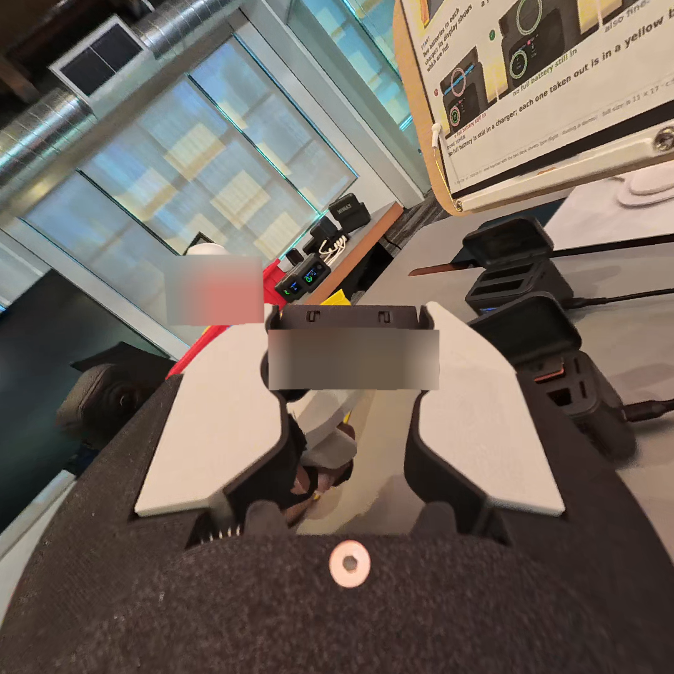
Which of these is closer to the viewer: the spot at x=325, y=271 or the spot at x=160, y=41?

The spot at x=325, y=271

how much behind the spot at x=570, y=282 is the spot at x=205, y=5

About 262 cm

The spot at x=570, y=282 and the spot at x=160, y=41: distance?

About 393 cm

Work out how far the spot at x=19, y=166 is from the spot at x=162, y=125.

About 141 cm

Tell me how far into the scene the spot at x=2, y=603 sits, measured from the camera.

About 297 cm

